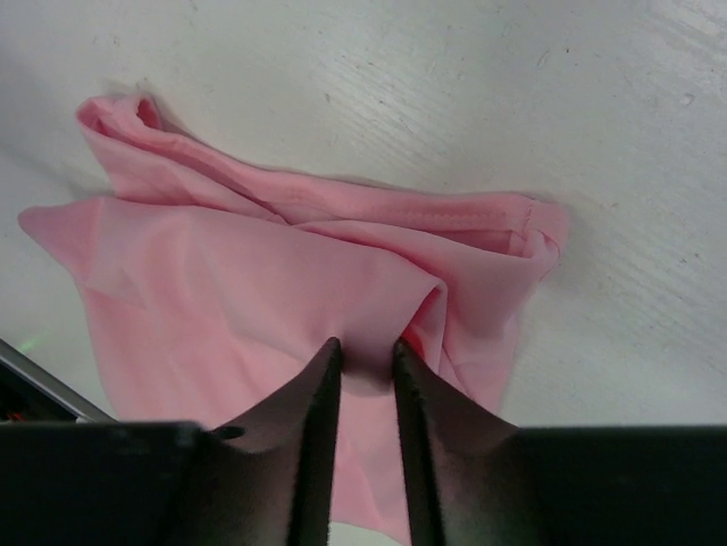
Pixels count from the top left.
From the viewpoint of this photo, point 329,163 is 17.7 cm away.
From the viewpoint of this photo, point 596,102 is 13.3 cm away.
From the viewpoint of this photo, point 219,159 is 19.3 cm away.
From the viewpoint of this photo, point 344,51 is 15.4 cm away.
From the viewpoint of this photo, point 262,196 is 19.1 cm away.
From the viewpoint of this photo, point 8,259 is 30.9 cm away.
